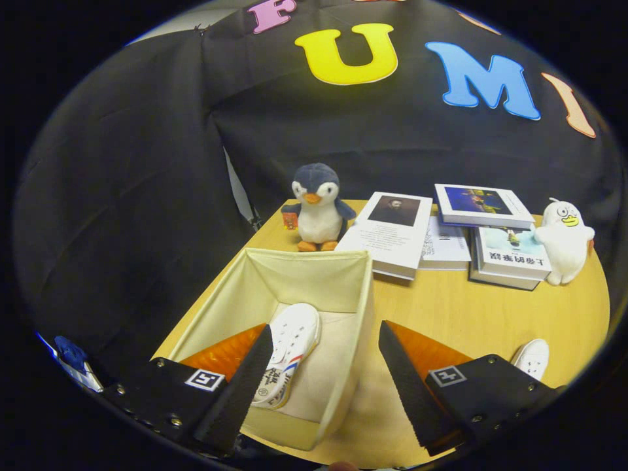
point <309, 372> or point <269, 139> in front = point <309, 372>
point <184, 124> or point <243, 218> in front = point <184, 124>
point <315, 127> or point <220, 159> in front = point <315, 127>
